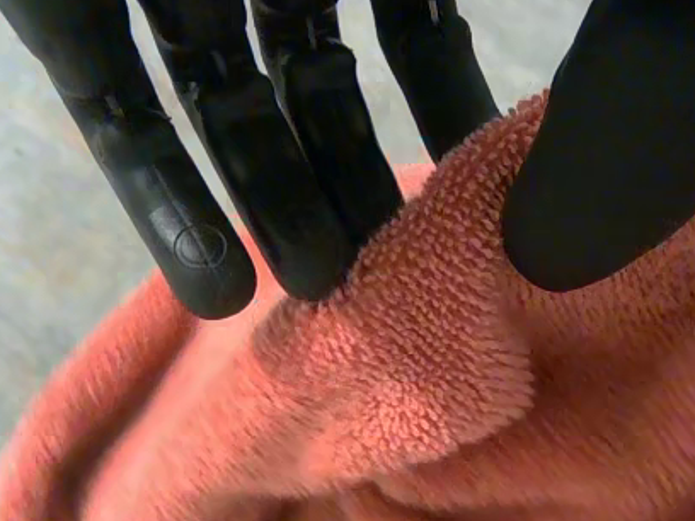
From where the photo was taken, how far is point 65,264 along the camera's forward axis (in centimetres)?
51.9

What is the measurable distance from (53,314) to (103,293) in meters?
0.04

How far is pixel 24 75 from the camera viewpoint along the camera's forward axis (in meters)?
0.53

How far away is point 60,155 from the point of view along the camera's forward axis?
0.52 meters

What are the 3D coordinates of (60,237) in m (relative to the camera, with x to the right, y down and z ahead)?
(-0.216, -0.017, 0.520)

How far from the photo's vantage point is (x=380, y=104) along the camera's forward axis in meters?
0.53

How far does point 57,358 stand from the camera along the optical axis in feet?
1.69

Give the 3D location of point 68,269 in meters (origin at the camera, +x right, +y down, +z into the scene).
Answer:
(-0.210, 0.008, 0.519)

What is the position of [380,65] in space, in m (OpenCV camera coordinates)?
(0.026, -0.150, 0.528)

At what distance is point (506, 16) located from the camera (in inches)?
20.90

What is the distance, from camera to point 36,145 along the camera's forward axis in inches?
20.62

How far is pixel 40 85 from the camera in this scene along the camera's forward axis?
52.7 cm

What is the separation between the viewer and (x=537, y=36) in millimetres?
530
